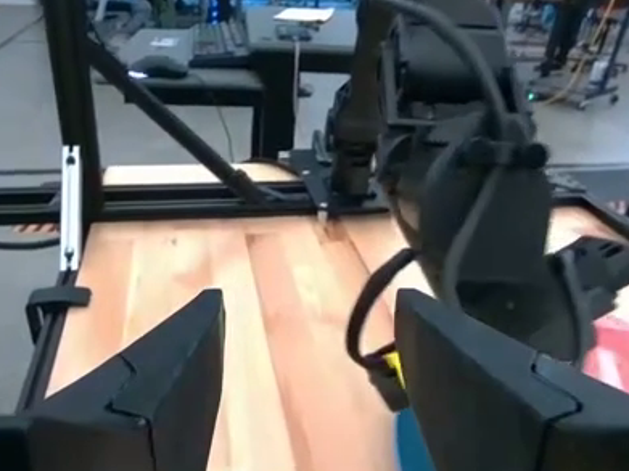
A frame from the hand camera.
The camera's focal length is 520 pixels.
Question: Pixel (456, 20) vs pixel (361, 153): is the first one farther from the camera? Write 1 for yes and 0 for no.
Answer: 0

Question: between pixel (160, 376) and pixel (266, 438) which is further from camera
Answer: Pixel (266, 438).

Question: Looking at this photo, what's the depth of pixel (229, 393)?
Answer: Approximately 443mm.

